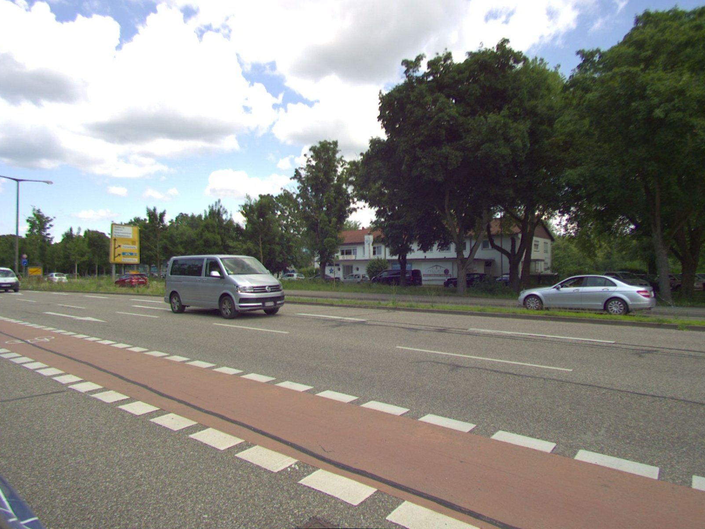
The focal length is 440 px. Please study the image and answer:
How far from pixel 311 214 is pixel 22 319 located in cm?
3259

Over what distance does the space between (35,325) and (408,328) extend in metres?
10.5

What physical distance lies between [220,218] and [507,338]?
54.1m

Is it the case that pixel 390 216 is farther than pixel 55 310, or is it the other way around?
pixel 390 216

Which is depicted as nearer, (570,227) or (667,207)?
(667,207)

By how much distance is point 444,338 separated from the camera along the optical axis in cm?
926

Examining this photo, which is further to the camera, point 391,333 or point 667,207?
point 667,207

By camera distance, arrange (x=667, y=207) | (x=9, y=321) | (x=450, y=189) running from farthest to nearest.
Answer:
(x=450, y=189), (x=667, y=207), (x=9, y=321)

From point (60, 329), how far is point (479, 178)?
69.1 ft

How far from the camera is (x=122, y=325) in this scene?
12.0m

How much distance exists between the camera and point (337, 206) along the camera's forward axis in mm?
43388

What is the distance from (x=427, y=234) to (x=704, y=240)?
15.8 m

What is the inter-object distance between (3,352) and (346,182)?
109 feet

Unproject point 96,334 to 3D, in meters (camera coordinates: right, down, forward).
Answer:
(-6.06, 1.61, 10.25)

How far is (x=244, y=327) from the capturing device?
11173 mm

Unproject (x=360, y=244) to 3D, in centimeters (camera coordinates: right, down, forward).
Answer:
(119, -308, 6924)

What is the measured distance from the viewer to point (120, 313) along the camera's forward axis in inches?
610

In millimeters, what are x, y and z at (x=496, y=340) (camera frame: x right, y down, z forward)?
(2899, 1491, 8955)

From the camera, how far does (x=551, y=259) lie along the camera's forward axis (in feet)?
205

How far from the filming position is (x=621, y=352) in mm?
7626

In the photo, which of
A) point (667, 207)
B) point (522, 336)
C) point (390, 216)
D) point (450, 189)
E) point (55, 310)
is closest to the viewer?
point (522, 336)

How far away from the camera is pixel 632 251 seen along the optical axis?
2039 inches

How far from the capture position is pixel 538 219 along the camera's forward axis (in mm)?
47683
